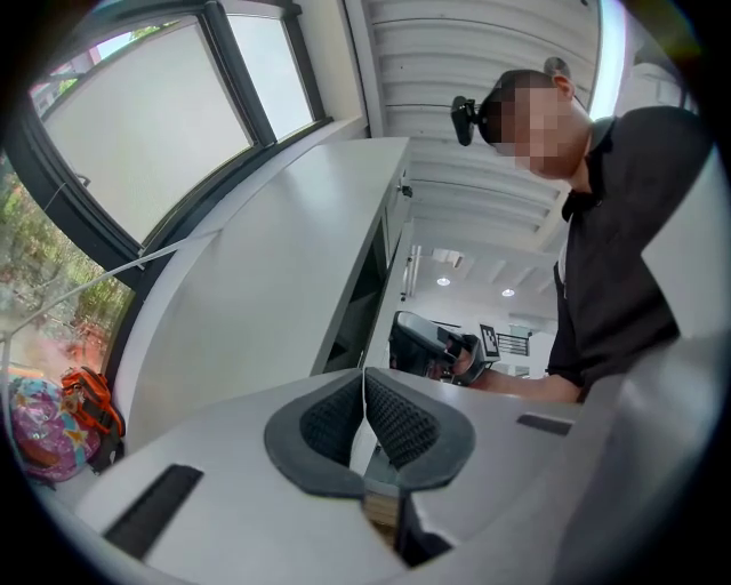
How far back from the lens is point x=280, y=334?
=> Around 196 mm
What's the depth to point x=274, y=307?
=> Around 217 mm
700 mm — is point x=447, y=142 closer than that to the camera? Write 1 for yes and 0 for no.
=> 0
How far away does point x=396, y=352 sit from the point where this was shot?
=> Around 236 mm
